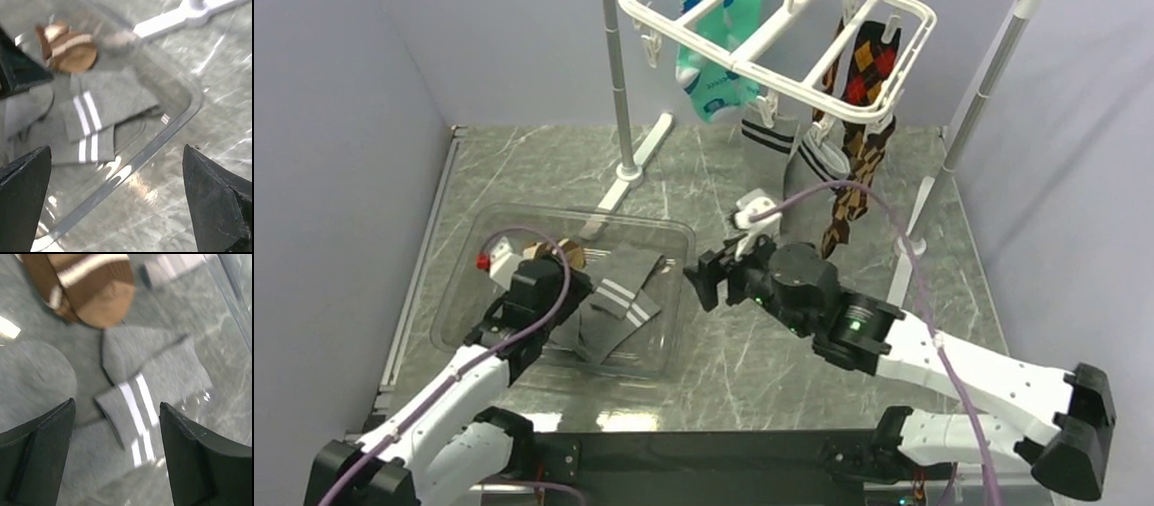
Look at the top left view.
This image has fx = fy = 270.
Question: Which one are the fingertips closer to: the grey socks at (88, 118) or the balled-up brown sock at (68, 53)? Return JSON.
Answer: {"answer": "grey socks"}

